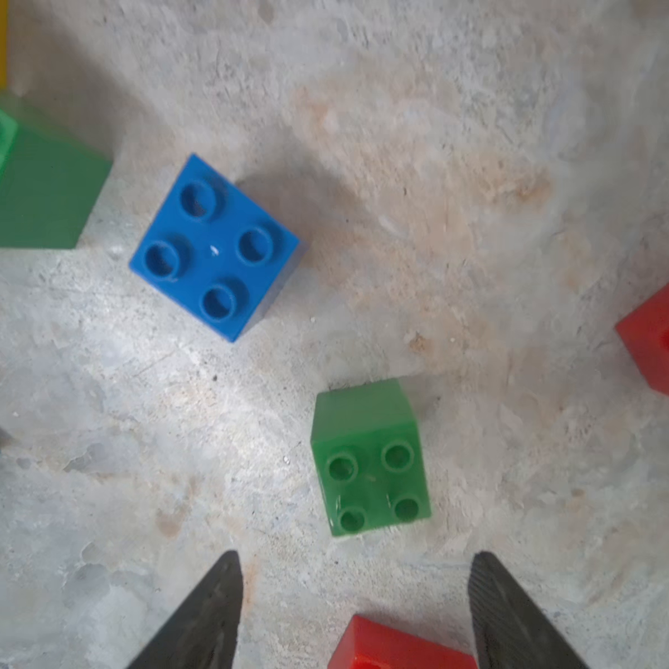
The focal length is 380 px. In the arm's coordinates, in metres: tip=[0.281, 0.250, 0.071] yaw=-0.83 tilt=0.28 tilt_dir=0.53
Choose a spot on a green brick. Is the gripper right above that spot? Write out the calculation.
Green brick: at (369, 457)
Spot straight below the gripper: (356, 515)
Gap right in the image ≈ 0.003 m
Gap up in the image ≈ 0.017 m
Image right, in the arm's axes = (cos(yaw), sin(yaw)) = (cos(-0.83), sin(-0.83)) = (0.675, -0.738)
Image up, in the arm's axes = (-sin(yaw), cos(yaw)) = (0.738, 0.675)
Move = gap right · image right + gap up · image up = 0.003 · (0.675, -0.738) + 0.017 · (0.738, 0.675) = (0.015, 0.009) m
Goal = tip + move = (0.281, 0.250) + (0.015, 0.009) = (0.296, 0.259) m
Length of the move = √(0.015² + 0.009²) = 0.017 m
Lined up (within 0.02 m)? 0.017 < 0.02, so yes
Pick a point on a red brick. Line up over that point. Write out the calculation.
Red brick: at (402, 646)
Spot straight below the gripper: (356, 515)
Gap right in the image ≈ 0.022 m
Gap up in the image ≈ -0.084 m
Image right, in the arm's axes = (cos(yaw), sin(yaw)) = (cos(-0.83), sin(-0.83)) = (0.675, -0.738)
Image up, in the arm's axes = (-sin(yaw), cos(yaw)) = (0.738, 0.675)
Move = gap right · image right + gap up · image up = 0.022 · (0.675, -0.738) + (-0.084) · (0.738, 0.675) = (-0.047, -0.073) m
Goal = tip + move = (0.281, 0.250) + (-0.047, -0.073) = (0.234, 0.177) m
Length of the move = √((-0.047)² + (-0.073)²) = 0.087 m
Lined up before moving (within 0.02 m)? 0.087 ≥ 0.02, so no
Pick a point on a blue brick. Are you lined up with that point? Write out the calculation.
Blue brick: at (213, 246)
Spot straight below the gripper: (356, 515)
Gap right in the image ≈ -0.036 m
Gap up in the image ≈ 0.073 m
Image right, in the arm's axes = (cos(yaw), sin(yaw)) = (cos(-0.83), sin(-0.83)) = (0.675, -0.738)
Image up, in the arm's axes = (-sin(yaw), cos(yaw)) = (0.738, 0.675)
Move = gap right · image right + gap up · image up = -0.036 · (0.675, -0.738) + 0.073 · (0.738, 0.675) = (0.030, 0.076) m
Goal = tip + move = (0.281, 0.250) + (0.030, 0.076) = (0.311, 0.326) m
Length of the move = √(0.030² + 0.076²) = 0.082 m
Lined up (within 0.02 m)? 0.082 ≥ 0.02, so no
